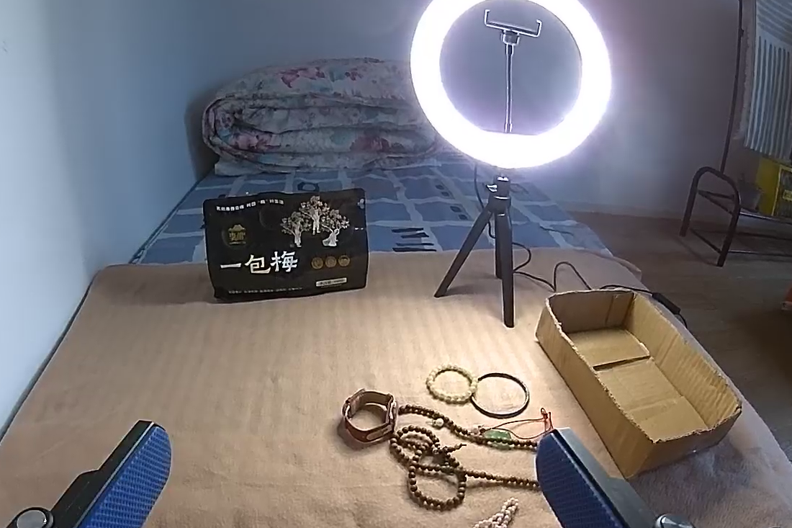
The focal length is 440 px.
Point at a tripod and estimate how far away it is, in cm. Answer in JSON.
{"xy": [497, 209], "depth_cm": 58.1}
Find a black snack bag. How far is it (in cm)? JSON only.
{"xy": [268, 242], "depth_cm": 62.9}
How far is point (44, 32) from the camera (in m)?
0.452
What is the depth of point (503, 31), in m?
0.443
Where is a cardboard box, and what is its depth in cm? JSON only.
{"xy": [649, 392], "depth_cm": 45.5}
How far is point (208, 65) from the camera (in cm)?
129.1
